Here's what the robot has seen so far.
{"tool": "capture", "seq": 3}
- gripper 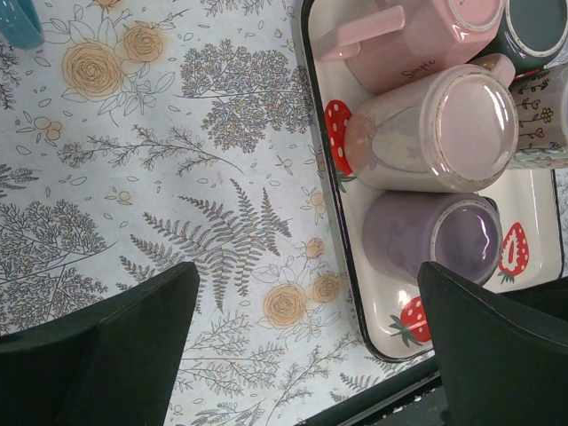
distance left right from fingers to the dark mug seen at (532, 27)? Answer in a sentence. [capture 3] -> That's 17.3cm to the right.
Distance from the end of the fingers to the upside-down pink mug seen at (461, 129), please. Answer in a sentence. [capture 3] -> The fingertips are 15.9cm from the upside-down pink mug seen at (461, 129).
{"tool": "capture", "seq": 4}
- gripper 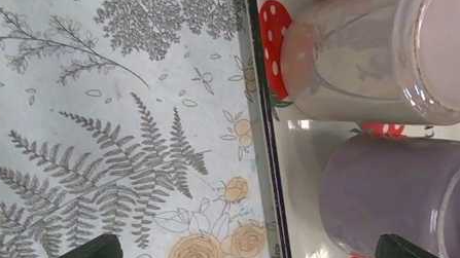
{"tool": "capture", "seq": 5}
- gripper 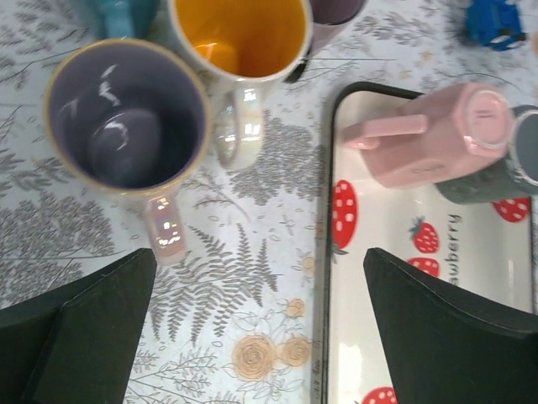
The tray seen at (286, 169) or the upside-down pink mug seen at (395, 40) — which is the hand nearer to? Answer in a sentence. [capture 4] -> The answer is the upside-down pink mug.
